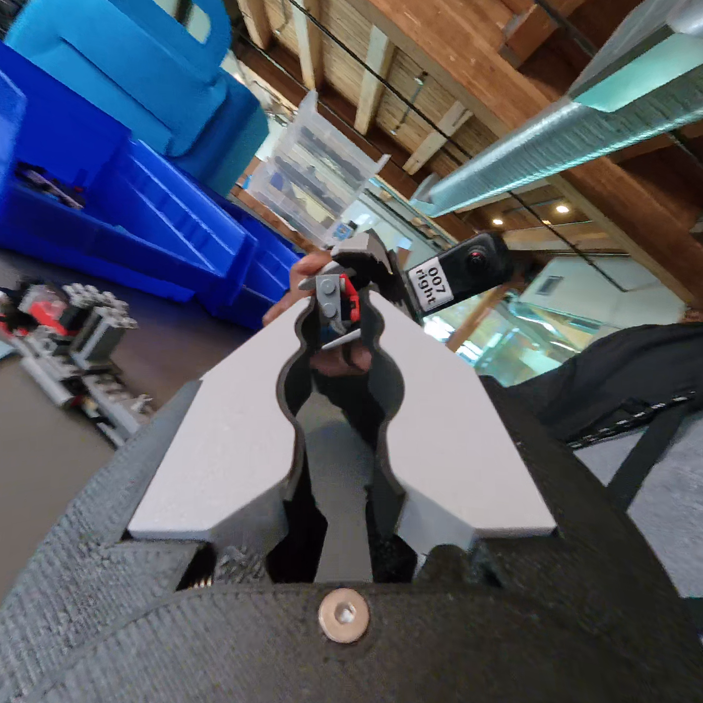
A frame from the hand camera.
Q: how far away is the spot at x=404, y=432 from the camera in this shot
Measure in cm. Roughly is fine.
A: About 8 centimeters.
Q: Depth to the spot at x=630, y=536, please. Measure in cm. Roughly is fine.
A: About 6 centimeters.
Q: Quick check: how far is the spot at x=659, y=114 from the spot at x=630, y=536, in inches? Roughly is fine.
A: About 109 inches.
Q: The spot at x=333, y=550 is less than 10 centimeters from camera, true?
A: No.
